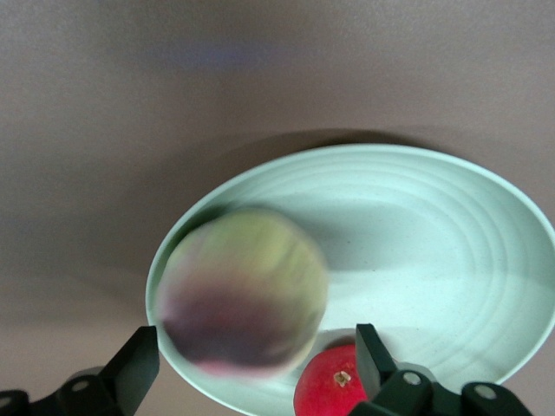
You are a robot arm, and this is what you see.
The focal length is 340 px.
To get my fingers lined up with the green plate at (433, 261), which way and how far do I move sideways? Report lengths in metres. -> Right 0.10 metres.
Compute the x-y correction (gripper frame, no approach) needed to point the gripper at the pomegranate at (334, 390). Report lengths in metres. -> Right 0.04 metres and down 0.05 metres.
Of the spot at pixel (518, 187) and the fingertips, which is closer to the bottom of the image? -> The fingertips.
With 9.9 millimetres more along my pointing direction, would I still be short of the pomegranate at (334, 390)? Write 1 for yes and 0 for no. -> 1
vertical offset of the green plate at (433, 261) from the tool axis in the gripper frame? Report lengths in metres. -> Up 0.03 metres.
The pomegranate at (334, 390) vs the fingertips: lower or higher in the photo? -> Lower.
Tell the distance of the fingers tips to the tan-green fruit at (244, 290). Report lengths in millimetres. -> 41 millimetres.
